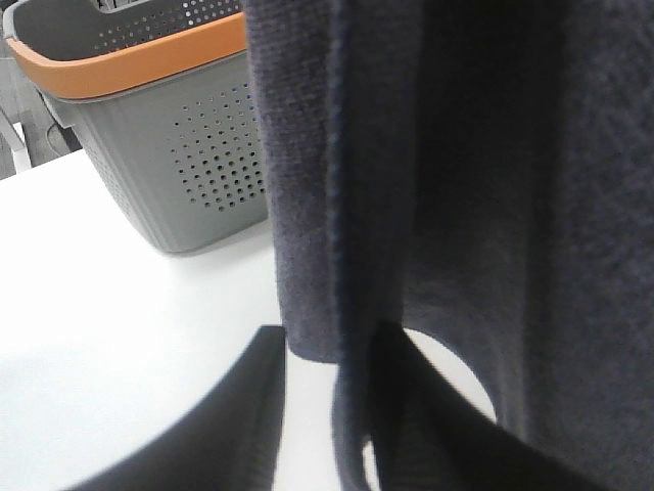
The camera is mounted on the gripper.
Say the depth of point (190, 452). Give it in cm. roughly 6.8 cm
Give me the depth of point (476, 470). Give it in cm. roughly 6.4 cm
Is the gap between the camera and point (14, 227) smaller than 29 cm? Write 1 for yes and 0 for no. 0
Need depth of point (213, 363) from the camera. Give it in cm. roughly 33.7 cm
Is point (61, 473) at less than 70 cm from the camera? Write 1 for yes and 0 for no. 1
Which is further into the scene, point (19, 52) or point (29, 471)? point (19, 52)
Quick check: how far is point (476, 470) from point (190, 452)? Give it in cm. roughly 3.7 cm
